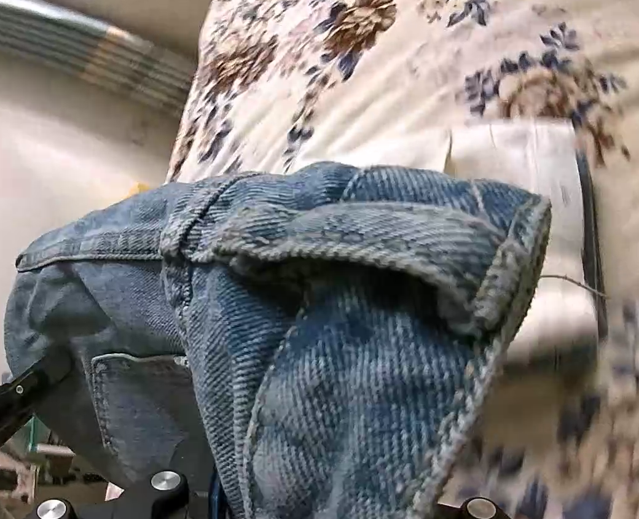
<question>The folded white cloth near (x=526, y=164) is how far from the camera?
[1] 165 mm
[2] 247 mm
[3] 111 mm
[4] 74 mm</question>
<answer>[2]</answer>
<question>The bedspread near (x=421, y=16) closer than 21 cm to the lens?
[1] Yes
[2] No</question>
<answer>[2]</answer>
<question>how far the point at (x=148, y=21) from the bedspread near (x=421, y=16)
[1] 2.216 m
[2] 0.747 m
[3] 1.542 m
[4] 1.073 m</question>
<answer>[3]</answer>
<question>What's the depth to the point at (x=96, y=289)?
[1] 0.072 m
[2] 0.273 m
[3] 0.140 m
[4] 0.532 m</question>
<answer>[3]</answer>
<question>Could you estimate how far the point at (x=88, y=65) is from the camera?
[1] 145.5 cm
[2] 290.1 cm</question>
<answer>[1]</answer>
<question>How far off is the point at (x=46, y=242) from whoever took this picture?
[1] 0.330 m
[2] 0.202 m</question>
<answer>[2]</answer>
